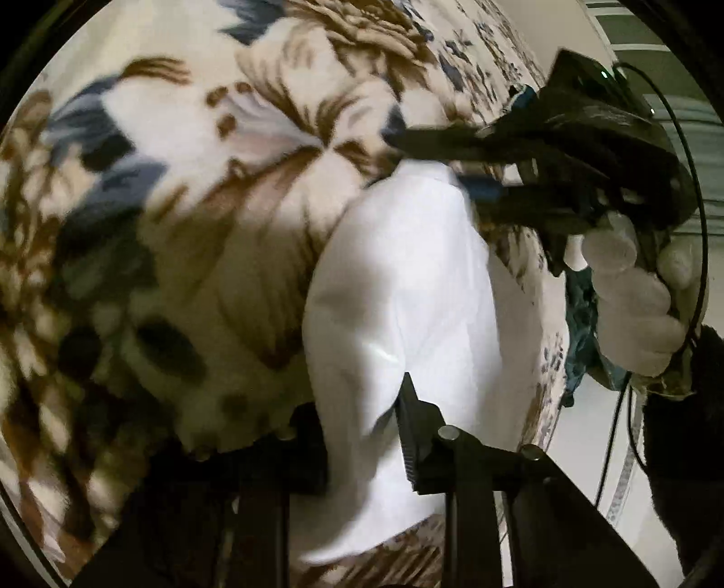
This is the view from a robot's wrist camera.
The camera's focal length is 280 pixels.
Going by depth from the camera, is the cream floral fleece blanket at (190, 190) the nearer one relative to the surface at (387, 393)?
Yes.
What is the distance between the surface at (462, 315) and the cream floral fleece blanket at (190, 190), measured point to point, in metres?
0.166 metres.
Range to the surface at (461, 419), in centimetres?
18.6 centimetres.
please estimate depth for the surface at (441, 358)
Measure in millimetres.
160 millimetres.
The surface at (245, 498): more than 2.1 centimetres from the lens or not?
Yes.
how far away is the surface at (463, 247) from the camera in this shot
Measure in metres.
0.168 metres.
